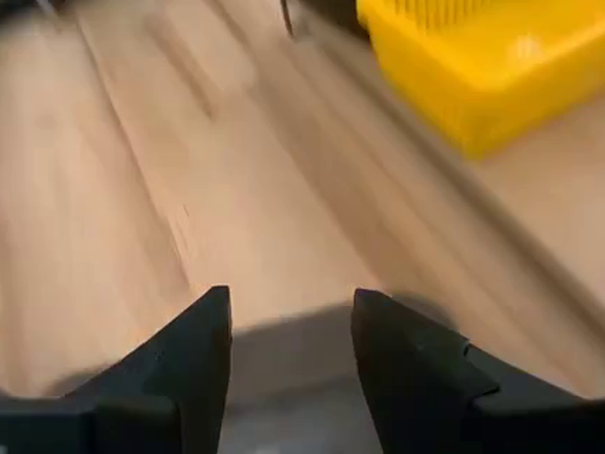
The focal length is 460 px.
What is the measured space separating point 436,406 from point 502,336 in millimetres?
231

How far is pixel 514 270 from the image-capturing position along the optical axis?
30.1cm

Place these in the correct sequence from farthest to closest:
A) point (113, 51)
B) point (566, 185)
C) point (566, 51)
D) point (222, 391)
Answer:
point (113, 51) > point (566, 185) > point (566, 51) > point (222, 391)

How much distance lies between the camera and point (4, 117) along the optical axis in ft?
1.461

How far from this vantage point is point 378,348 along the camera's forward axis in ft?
0.296

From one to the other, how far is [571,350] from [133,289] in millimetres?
279

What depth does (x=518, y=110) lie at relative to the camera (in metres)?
0.270

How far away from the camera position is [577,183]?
29.3cm

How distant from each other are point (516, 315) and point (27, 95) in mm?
497

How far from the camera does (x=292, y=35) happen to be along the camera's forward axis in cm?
44.3

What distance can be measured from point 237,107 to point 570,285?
282 millimetres

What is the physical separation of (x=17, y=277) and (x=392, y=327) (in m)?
0.349

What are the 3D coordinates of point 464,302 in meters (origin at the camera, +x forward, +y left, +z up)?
(0.293, -0.099, -0.046)

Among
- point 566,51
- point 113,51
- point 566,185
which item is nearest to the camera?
point 566,51

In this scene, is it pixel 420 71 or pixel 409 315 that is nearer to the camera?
pixel 409 315

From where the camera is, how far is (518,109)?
0.878ft

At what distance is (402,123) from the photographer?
371 mm

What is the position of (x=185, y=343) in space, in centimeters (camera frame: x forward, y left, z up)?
(7.2, 1.9, -1.9)

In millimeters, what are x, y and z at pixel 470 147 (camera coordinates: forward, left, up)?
(286, -100, 48)

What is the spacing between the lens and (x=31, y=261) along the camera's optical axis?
1.125ft

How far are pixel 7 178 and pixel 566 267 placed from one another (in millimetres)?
440

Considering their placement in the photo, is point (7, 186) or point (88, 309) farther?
point (7, 186)

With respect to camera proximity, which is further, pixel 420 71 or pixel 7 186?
pixel 7 186
